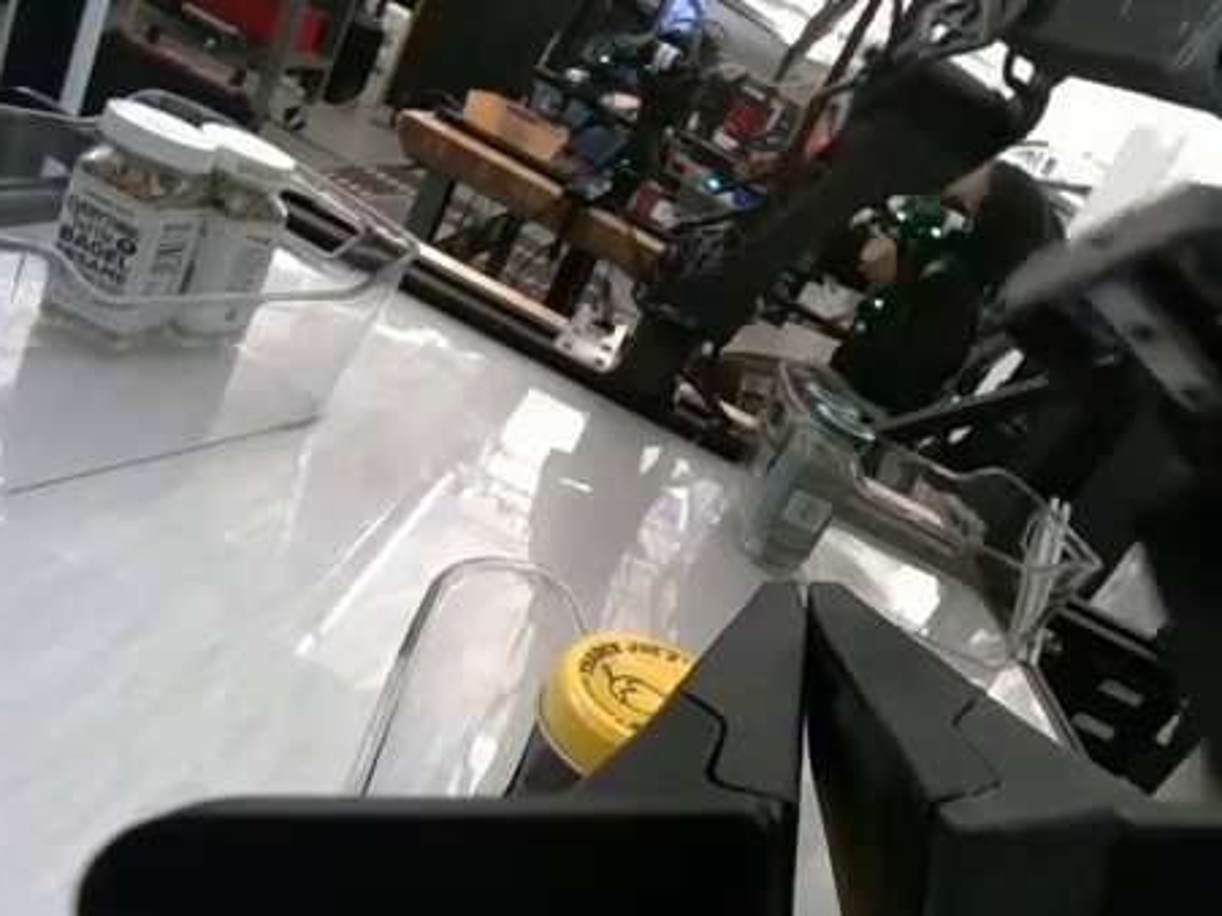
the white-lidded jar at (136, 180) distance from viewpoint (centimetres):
40.2
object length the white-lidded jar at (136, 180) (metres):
0.107
